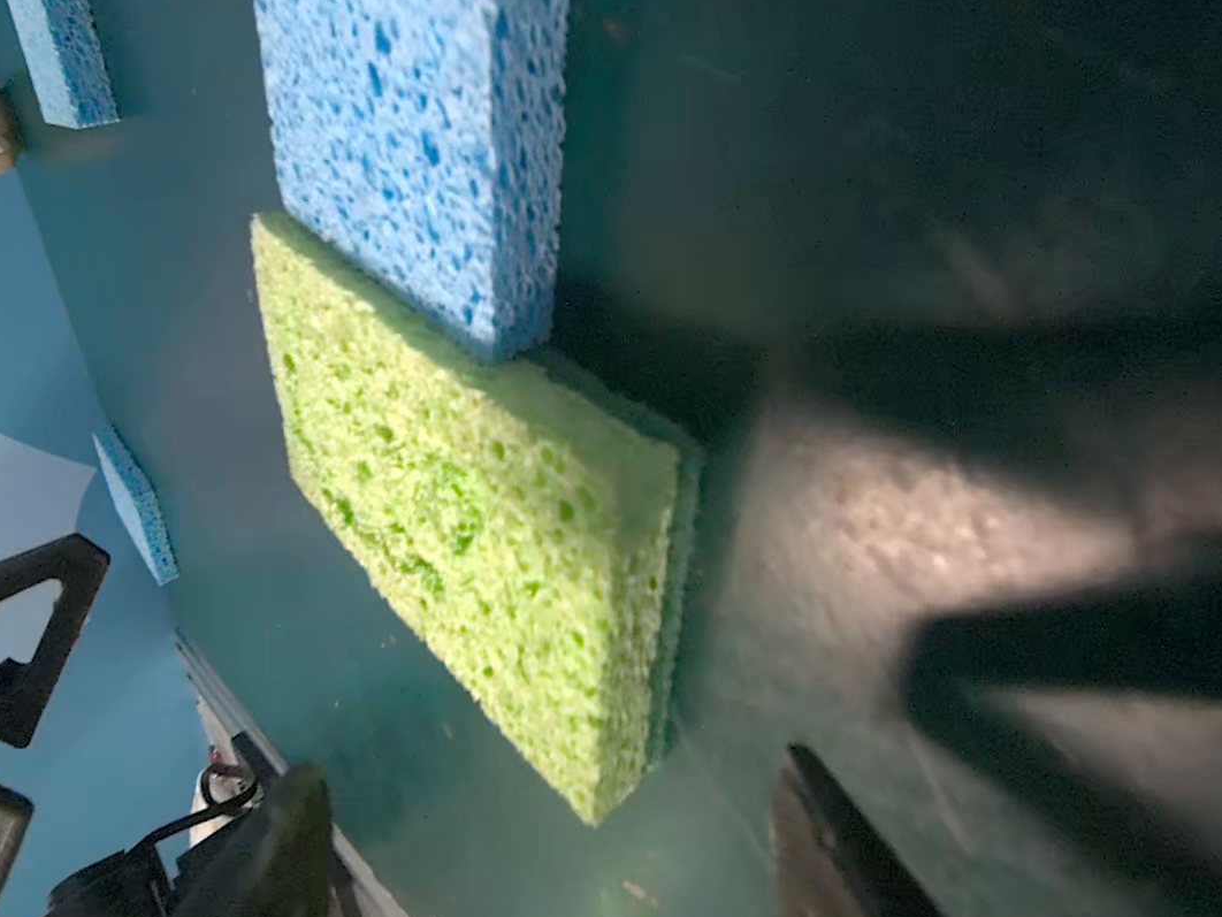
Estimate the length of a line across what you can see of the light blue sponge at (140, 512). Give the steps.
True size: about 12.8 cm
Opposite edges: (104, 432), (171, 581)
Apparent size = sqrt((171 - 104)^2 + (581 - 432)^2) = 163 px
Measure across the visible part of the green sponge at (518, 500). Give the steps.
True size: about 11.7 cm
Opposite edges: (265, 215), (669, 670)
Apparent size = sqrt((669 - 265)^2 + (670 - 215)^2) = 608 px
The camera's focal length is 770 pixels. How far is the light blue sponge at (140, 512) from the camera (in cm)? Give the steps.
Depth = focal length * true size / apparent size = 770 * 12.8 / 163 = 60.5 cm
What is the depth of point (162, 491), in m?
0.53
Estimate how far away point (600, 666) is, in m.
0.11
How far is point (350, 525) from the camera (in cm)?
18.0
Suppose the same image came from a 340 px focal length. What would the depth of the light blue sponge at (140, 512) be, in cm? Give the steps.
Depth = focal length * true size / apparent size = 340 * 12.8 / 163 = 26.7 cm
